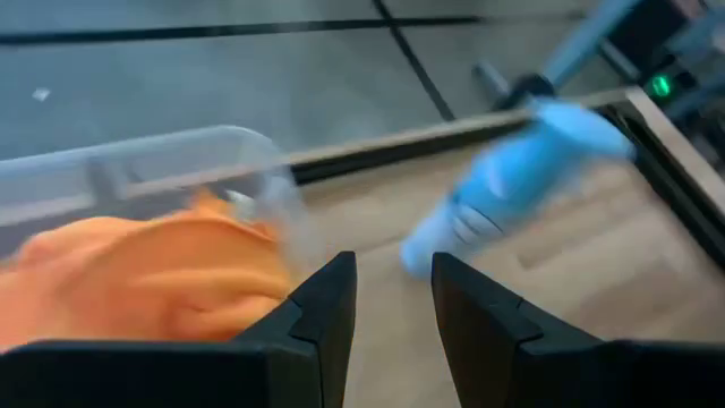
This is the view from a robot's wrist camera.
How far off is the spot at x=445, y=282 from whoever took this picture?

About 9 cm.

How far off is the spot at x=86, y=74 from whoever took this picture?

About 141 cm.

How far off is the spot at x=351, y=103 from whoever took this picture?

About 171 cm.

